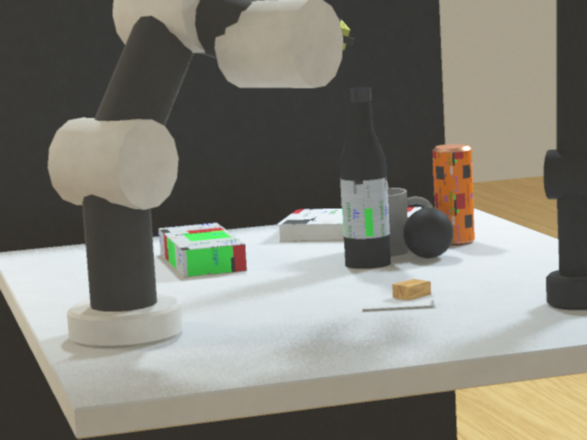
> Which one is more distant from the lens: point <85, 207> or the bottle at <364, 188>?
the bottle at <364, 188>
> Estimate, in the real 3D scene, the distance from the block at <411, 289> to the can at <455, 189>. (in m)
0.34 meters
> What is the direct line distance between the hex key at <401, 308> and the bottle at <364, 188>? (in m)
0.27 meters
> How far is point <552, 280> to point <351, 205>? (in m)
0.36 meters
